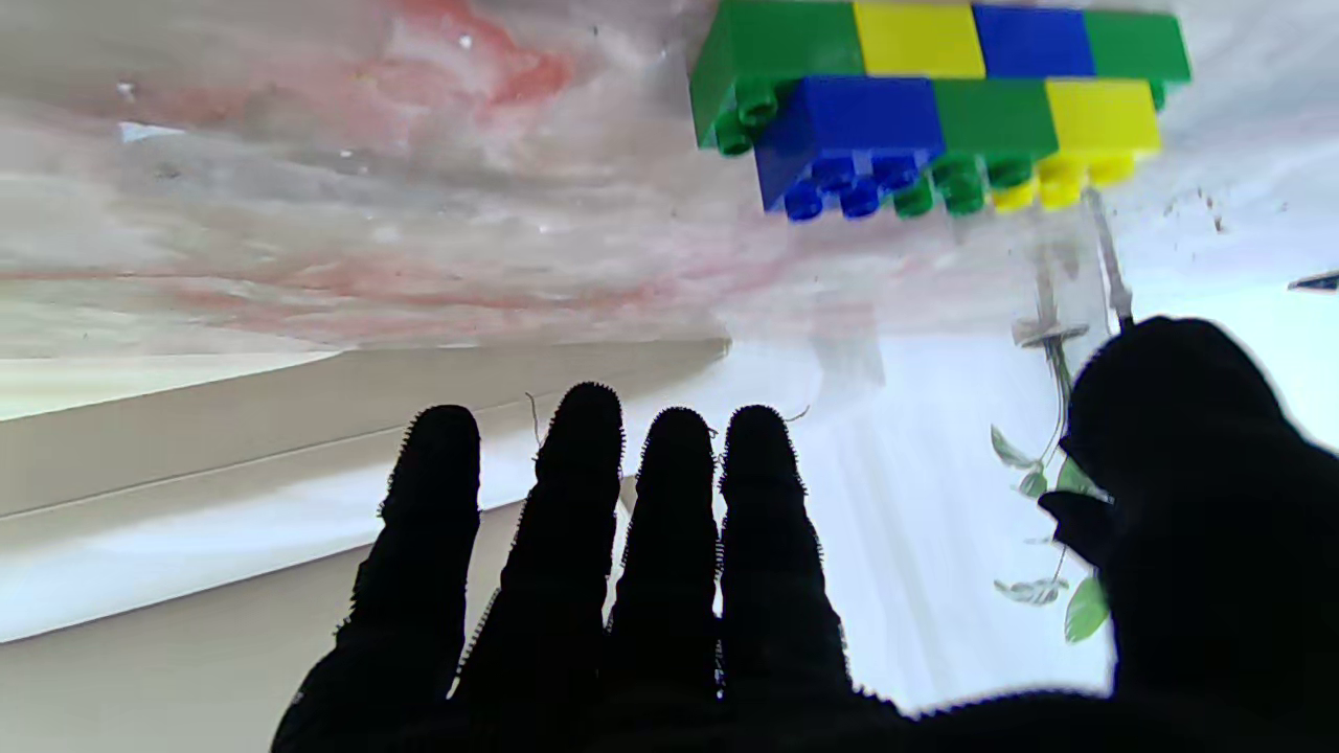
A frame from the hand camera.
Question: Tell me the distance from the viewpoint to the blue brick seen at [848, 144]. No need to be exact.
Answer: roughly 0.12 m

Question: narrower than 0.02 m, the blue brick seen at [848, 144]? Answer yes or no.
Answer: no

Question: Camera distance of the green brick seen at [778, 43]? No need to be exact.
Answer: roughly 0.12 m

